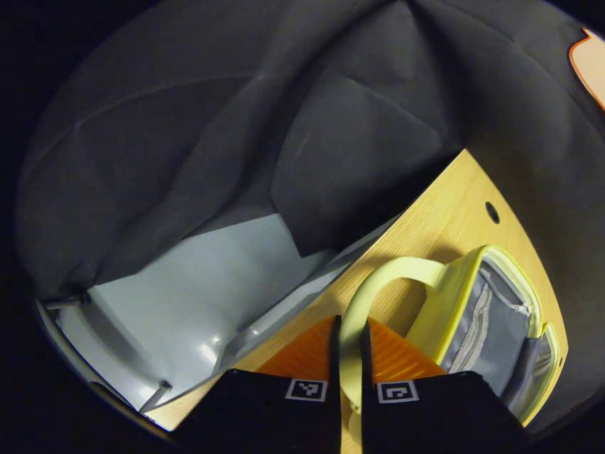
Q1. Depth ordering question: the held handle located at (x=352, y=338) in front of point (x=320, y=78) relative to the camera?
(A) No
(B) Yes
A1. (B) Yes

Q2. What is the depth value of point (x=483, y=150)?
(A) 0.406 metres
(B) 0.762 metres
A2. (A) 0.406 metres

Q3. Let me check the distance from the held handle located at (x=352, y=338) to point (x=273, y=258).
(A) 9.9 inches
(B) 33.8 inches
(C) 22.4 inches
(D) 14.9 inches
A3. (B) 33.8 inches

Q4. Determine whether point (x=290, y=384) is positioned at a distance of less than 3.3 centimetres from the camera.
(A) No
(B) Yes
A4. (A) No

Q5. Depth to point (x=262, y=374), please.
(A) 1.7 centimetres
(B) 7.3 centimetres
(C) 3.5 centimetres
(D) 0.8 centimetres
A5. (B) 7.3 centimetres

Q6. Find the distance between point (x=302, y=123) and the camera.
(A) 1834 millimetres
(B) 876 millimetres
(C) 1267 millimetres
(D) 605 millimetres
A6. (D) 605 millimetres

